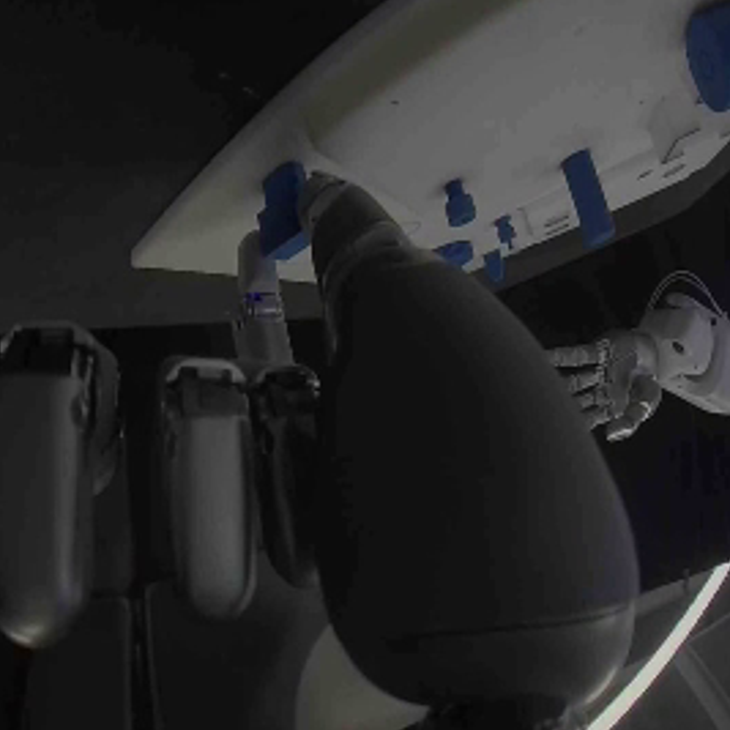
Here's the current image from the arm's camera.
(1) If I'm looking through this camera, how far away is the board seen at [507, 28]?
Solution: 0.073 m.
(2) If I'm looking through this camera, how far away is point [337, 75]?
Solution: 0.092 m.
(3) If I'm looking through this camera, how far away is point [88, 282]?
Solution: 0.165 m.
(4) If I'm looking through this camera, how far away is point [36, 263]?
Solution: 0.128 m.
